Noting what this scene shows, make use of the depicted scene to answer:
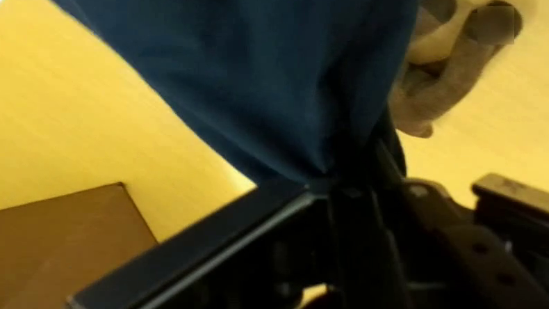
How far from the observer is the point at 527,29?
39.5cm

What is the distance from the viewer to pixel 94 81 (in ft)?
1.861

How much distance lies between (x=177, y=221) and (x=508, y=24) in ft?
1.426

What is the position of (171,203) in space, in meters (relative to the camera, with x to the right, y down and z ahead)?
(-0.126, 0.059, 0.627)

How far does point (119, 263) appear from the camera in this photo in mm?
609

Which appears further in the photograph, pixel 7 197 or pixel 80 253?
pixel 7 197

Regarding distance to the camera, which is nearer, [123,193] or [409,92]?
[409,92]

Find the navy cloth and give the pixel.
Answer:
(244, 7)

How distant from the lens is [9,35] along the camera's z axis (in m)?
0.571

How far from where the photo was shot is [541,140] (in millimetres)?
437

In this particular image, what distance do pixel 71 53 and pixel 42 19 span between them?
47 millimetres

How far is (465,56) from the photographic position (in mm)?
385

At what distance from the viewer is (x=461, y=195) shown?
0.488m

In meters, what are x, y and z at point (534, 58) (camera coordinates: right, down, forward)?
(0.207, -0.077, 0.404)

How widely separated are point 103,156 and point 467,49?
437 mm

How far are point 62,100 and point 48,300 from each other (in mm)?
224

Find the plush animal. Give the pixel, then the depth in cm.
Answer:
[446, 76], 39.4 cm

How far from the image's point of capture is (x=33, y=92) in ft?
1.984

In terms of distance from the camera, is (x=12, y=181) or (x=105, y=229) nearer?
(x=105, y=229)
